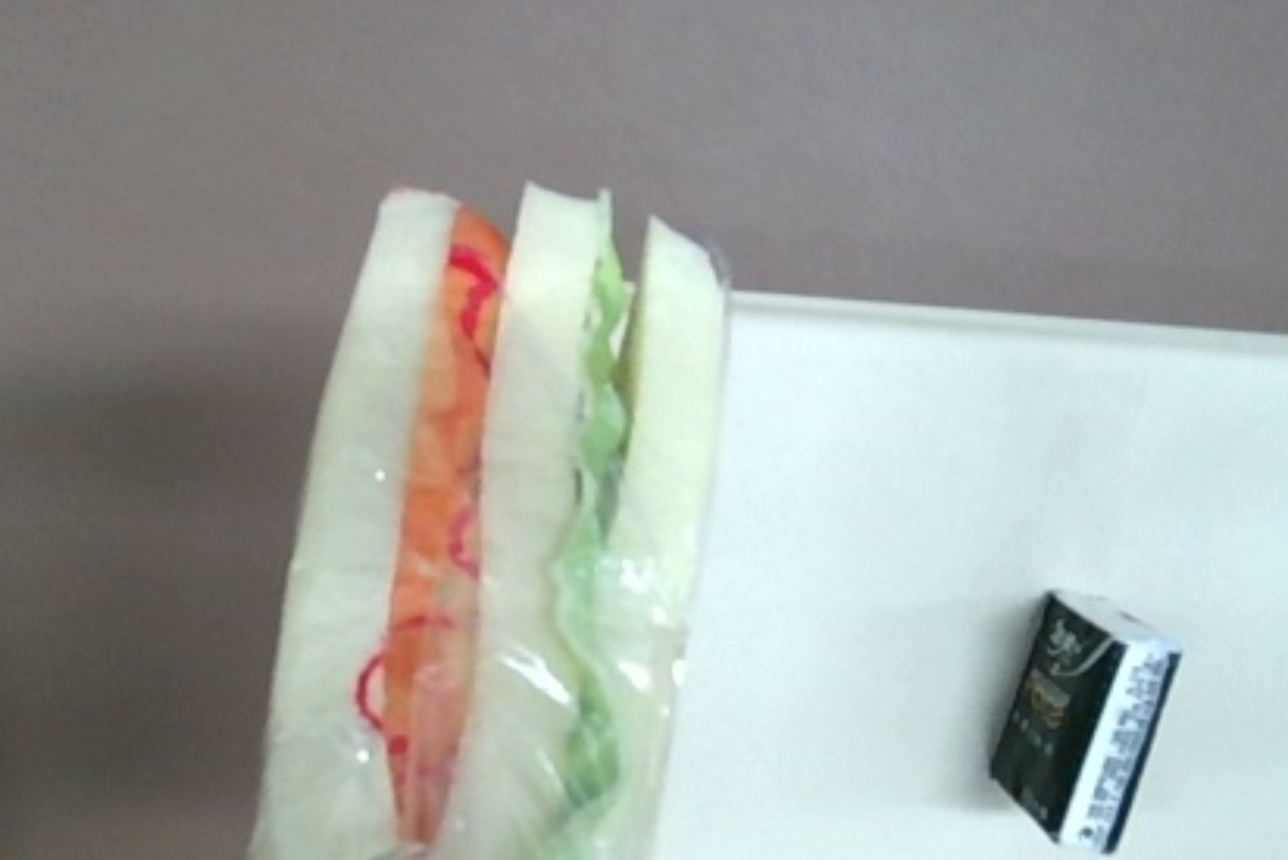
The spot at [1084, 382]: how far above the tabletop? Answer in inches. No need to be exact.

0in

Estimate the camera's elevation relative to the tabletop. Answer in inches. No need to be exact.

16in

